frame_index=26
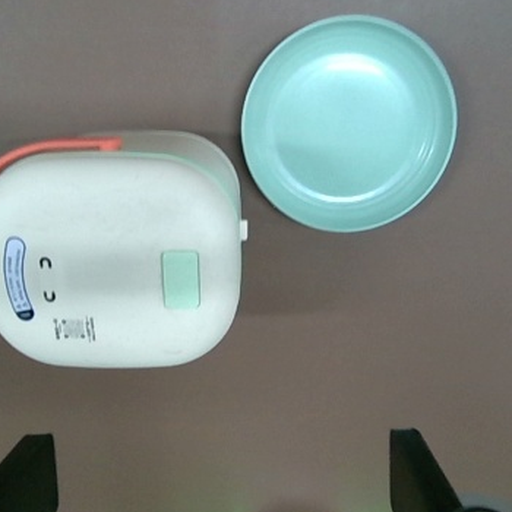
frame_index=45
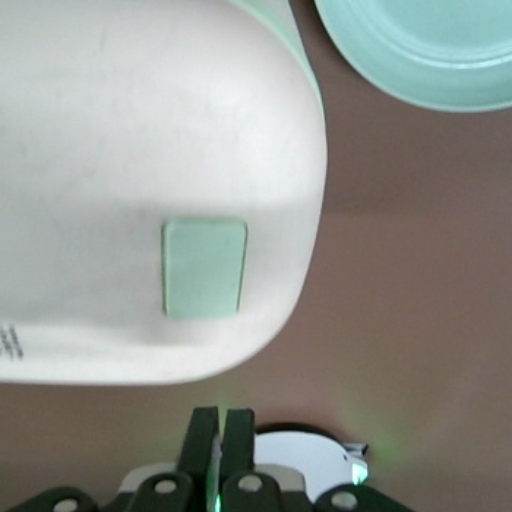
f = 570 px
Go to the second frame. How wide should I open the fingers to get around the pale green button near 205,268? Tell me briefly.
Close to 26 mm.
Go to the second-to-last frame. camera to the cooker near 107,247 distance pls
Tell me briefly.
I'd estimate 391 mm.
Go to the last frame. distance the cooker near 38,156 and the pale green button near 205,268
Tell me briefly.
It comes to 61 mm.
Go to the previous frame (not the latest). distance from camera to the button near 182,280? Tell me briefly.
Close to 399 mm.
